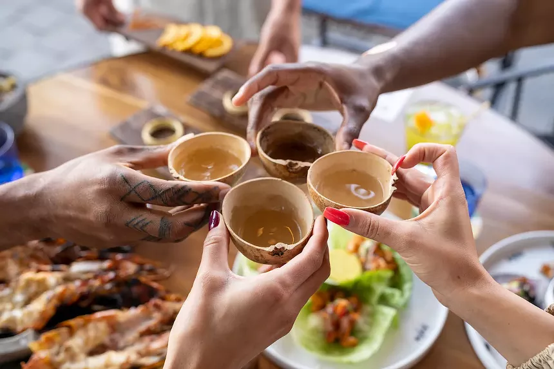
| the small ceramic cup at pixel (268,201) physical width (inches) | 3.2 |
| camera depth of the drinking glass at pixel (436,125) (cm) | 81.2 |
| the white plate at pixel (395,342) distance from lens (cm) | 65.2 |
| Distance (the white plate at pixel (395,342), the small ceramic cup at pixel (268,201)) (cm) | 19.5 |
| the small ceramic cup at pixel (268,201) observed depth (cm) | 62.9 |
